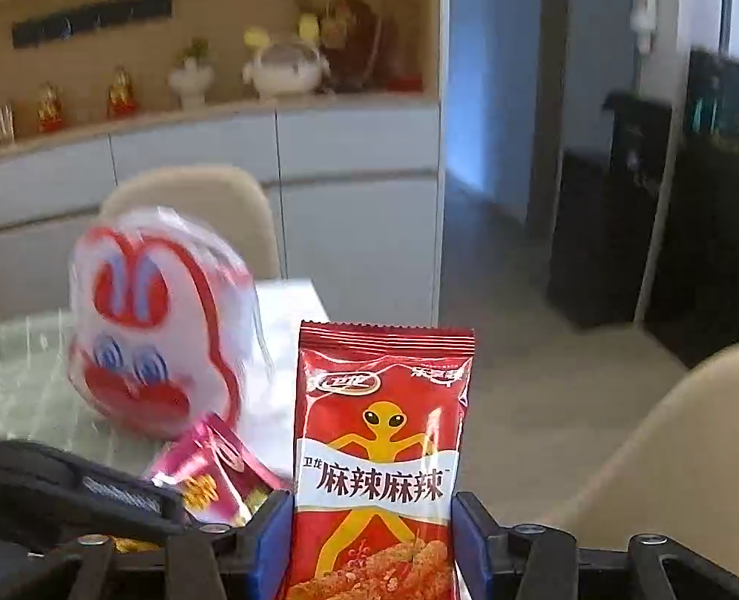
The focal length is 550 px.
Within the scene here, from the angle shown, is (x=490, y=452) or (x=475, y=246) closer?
(x=490, y=452)

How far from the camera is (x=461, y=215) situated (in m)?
3.403

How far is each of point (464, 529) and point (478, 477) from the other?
1538 millimetres

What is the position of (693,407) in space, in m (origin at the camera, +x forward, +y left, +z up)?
(0.475, -0.322, -0.098)

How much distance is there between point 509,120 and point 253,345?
9.297ft

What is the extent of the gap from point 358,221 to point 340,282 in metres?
0.188

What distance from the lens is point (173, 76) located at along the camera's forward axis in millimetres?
1416

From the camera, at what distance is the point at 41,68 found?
1.341 meters

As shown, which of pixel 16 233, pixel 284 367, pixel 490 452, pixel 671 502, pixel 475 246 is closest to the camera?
pixel 671 502

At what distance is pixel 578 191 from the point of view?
7.174 ft

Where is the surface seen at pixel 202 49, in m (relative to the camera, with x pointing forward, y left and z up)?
(1.427, 0.471, 0.731)

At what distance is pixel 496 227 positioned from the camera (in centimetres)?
331.9

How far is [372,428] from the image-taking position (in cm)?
12.6

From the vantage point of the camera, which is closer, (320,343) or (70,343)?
(320,343)

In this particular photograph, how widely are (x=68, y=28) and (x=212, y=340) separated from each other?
1432 mm

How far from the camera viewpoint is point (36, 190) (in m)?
1.264

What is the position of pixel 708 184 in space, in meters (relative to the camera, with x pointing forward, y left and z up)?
(1.774, -1.264, 0.471)

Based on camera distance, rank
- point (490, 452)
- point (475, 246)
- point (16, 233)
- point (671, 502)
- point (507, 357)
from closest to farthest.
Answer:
point (671, 502) → point (16, 233) → point (490, 452) → point (507, 357) → point (475, 246)

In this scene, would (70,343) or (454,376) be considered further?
(70,343)

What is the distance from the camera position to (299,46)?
4.629 ft

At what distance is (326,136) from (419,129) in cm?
25.0

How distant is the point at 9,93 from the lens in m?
1.336

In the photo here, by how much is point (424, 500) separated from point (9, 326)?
0.738 m
